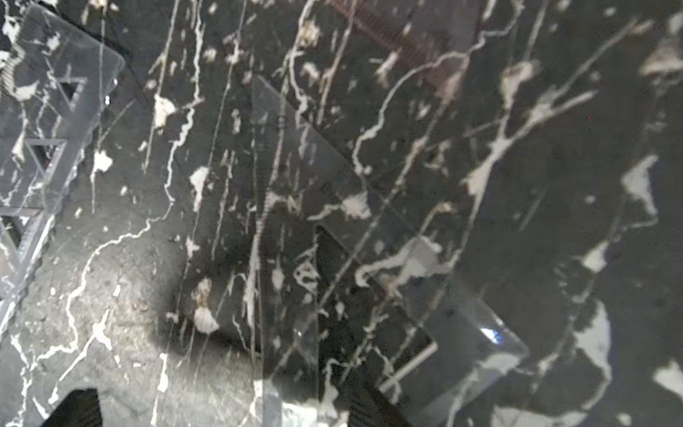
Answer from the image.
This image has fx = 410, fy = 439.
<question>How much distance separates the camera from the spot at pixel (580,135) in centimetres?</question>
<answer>10.8</answer>
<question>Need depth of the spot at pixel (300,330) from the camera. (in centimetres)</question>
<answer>11.3</answer>
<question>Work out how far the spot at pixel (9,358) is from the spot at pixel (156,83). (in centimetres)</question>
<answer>9.4</answer>
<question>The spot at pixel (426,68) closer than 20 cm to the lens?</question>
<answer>Yes.</answer>
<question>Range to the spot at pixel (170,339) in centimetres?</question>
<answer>11.1</answer>
